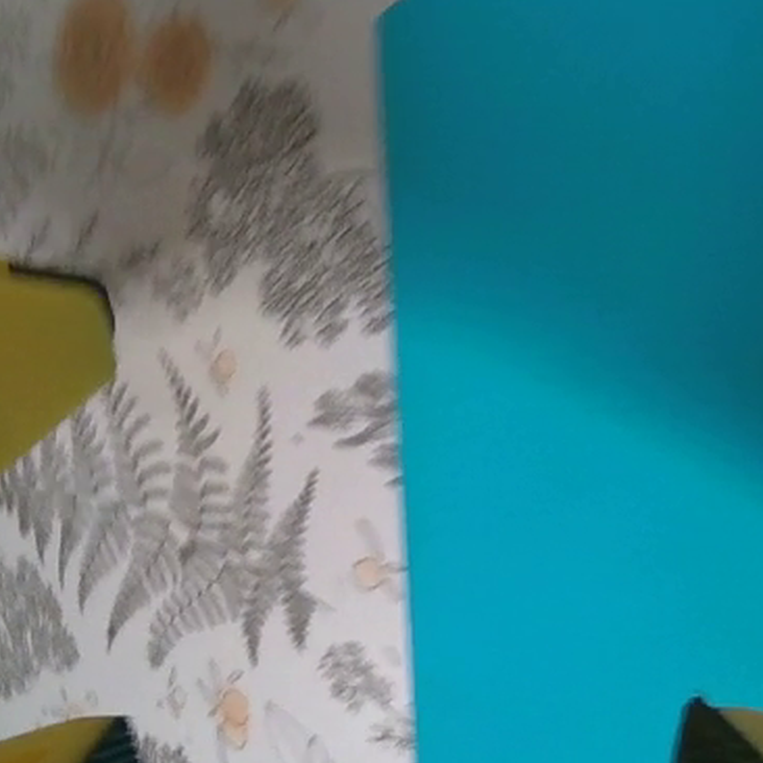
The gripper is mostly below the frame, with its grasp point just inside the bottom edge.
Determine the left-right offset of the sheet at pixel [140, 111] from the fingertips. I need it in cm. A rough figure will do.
8cm to the left.
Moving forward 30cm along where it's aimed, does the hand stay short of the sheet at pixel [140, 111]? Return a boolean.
False
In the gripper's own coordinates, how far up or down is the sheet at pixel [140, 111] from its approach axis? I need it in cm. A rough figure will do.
6cm up.
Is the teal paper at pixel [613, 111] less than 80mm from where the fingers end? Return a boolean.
False
